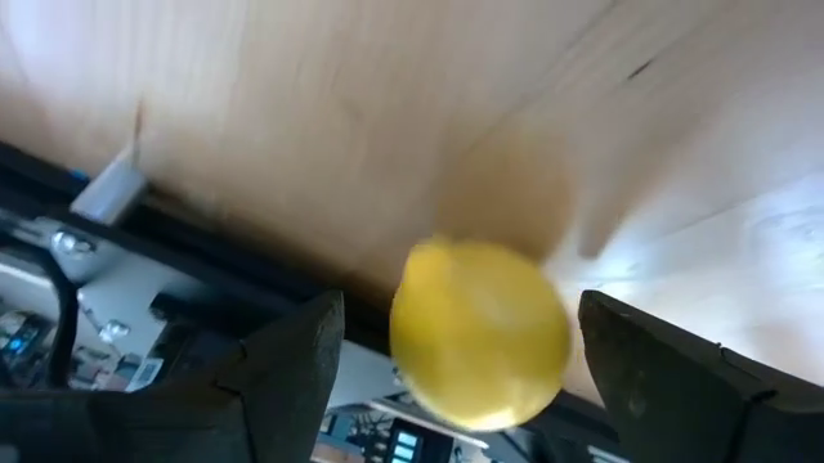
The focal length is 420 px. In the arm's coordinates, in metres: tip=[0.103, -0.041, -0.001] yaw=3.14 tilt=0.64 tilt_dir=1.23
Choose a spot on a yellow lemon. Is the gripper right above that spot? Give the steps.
Yellow lemon: at (480, 336)
Where the gripper would land: (454, 308)
Error right in the picture: about 0.008 m
Error up in the picture: about 0.012 m (measured parallel to the ground, though from here the point appears below the landing spot)
Picture right, in the arm's axes = (cos(yaw), sin(yaw)) = (cos(3.14), sin(3.14)) = (-1.000, 0.002)
Picture up, in the arm's axes = (-sin(yaw), cos(yaw)) = (-0.002, -1.000)
Move = error right * picture right + error up * picture up = 0.008 * (-1.000, 0.002) + 0.012 * (-0.002, -1.000) = (-0.008, -0.012) m
Target = tip + move = (0.103, -0.041) + (-0.008, -0.012) = (0.095, -0.053) m
Distance to move = sqrt((-0.008)^2 + (-0.012)^2) = 0.014 m
Lined up (within 0.02 m)? 0.014 < 0.02, so yes
